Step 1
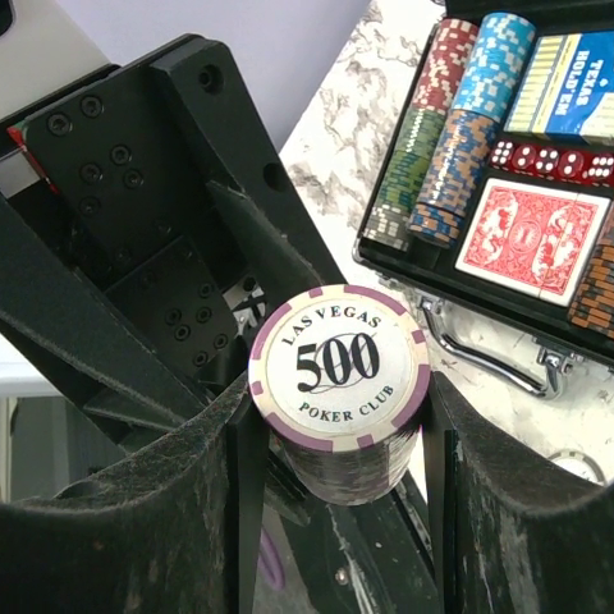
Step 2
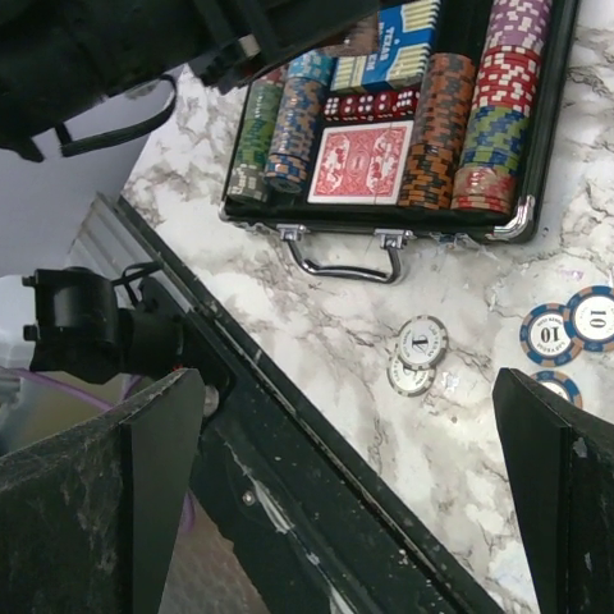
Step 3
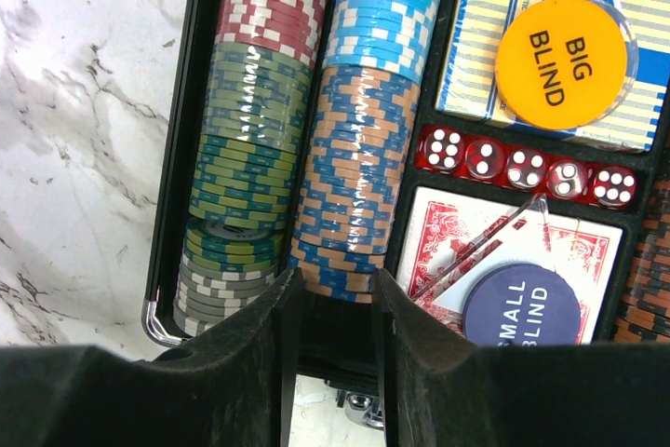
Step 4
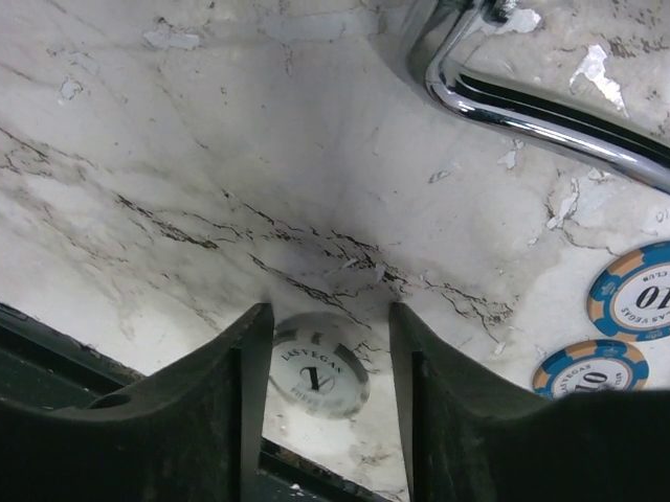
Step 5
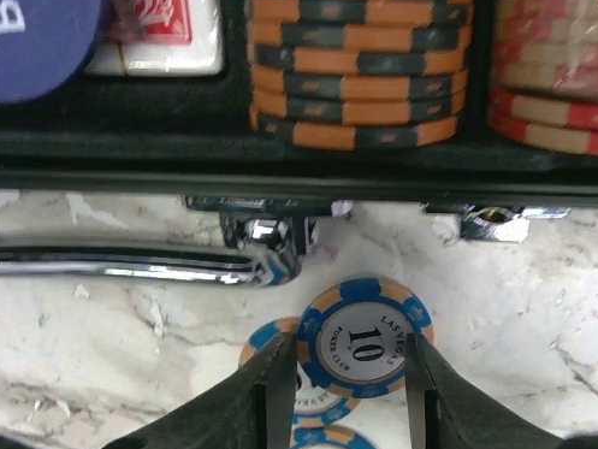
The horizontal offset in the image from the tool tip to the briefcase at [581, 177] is 44 millimeters to the right.
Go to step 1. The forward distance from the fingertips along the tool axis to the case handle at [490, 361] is 128 millimeters.
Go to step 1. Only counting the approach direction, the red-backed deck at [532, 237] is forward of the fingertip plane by 171 millimeters.
